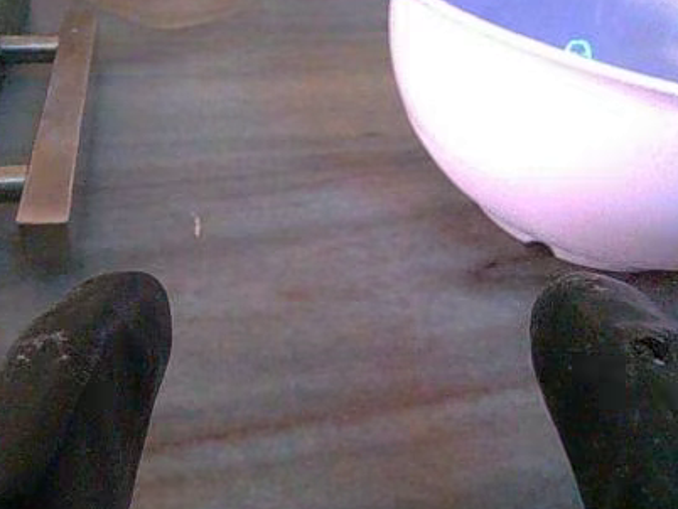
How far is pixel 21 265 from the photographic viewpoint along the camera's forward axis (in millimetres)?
156

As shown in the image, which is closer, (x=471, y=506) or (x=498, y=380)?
(x=471, y=506)

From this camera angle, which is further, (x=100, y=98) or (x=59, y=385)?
(x=100, y=98)

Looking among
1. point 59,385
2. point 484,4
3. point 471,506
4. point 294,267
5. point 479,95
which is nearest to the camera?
point 59,385

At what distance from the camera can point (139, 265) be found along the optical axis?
0.529 feet

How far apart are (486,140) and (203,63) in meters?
0.150

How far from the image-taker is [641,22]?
23.5cm

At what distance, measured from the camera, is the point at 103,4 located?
29.6cm

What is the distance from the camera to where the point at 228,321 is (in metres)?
0.150

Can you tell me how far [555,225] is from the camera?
16.0 centimetres

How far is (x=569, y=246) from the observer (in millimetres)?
169

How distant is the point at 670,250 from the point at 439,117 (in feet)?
0.197

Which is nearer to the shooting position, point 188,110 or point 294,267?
point 294,267

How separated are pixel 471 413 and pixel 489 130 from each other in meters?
0.060

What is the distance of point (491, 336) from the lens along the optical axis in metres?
0.158

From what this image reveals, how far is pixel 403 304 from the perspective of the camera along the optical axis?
163mm

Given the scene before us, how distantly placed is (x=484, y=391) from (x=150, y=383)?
0.075m

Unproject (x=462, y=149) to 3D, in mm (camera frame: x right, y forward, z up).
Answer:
(29, 160, 24)

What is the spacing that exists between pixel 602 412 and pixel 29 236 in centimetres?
12.5

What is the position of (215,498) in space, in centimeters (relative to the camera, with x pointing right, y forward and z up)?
(-2.1, 11.4, -4.2)

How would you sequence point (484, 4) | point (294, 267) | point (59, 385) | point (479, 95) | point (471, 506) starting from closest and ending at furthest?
1. point (59, 385)
2. point (471, 506)
3. point (479, 95)
4. point (294, 267)
5. point (484, 4)

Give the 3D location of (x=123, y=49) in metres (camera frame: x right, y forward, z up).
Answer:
(-0.085, 0.269, 0.081)

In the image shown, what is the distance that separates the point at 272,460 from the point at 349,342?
0.118 feet
